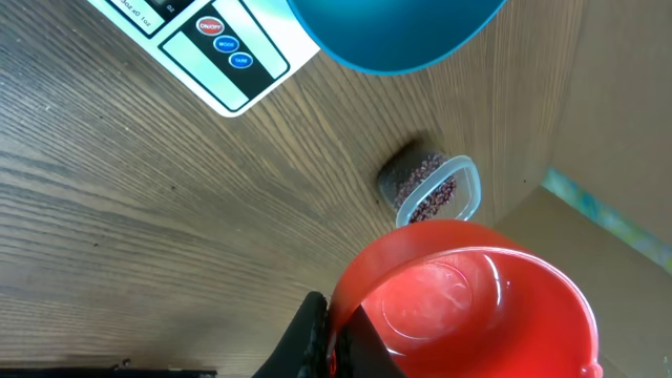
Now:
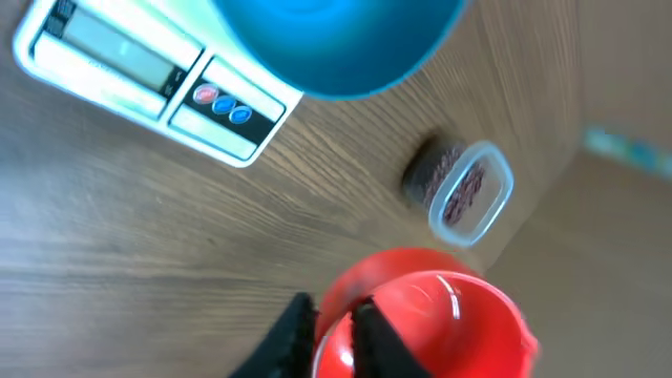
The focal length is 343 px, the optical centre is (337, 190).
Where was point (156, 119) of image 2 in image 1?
[149, 36]
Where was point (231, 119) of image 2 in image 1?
[230, 61]
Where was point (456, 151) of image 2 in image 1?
[436, 159]
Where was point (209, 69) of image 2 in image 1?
[221, 1]
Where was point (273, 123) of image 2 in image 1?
[272, 79]
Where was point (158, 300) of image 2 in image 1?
[100, 238]
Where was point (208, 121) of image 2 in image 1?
[203, 57]
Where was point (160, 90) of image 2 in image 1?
[160, 7]
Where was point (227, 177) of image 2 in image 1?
[207, 124]
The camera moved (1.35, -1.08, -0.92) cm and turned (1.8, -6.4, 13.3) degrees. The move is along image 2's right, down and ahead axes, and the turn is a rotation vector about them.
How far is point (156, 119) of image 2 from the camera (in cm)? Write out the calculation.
Same point in image 1: (149, 36)
Lens distortion: small
Corrected for the turn = (149, 36) rotated by (-1.8, 6.4, -13.3) degrees = (171, 97)
Shift in y = 97 - 119 = -22 px
Pixels from centre = 97 - 190 = -93 px
Depth = (focal length * move down - pixels from centre * move ahead) / shift = (343 * (-1.08) - (-93) * (-0.92)) / (-22) = (-370.44 - 85.56) / (-22) = -456 / (-22) = 20.7 cm
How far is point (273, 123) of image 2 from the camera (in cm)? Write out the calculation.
Same point in image 1: (272, 79)
Lens distortion: small
Corrected for the turn = (272, 79) rotated by (-1.8, 6.4, -13.3) degrees = (289, 106)
Shift in y = 106 - 123 = -17 px
Pixels from centre = 106 - 190 = -84 px
Depth = (focal length * move down - pixels from centre * move ahead) / shift = (343 * (-1.08) - (-84) * (-0.92)) / (-17) = (-370.44 - 77.28) / (-17) = -447.72 / (-17) = 26.3 cm
